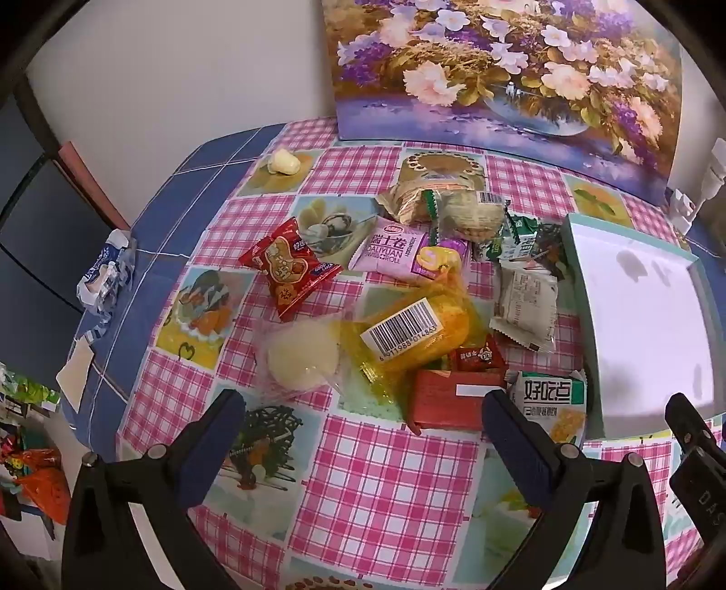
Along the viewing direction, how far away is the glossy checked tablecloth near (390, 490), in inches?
Estimated at 6.9 in.
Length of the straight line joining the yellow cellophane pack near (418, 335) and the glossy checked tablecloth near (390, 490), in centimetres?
Estimated: 11.8 cm.
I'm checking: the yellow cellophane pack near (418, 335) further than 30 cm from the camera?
nope
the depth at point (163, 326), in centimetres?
Approximately 28.5 cm.
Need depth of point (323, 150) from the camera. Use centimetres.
It's roughly 39.2 cm from the lens.
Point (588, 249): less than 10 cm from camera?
nope
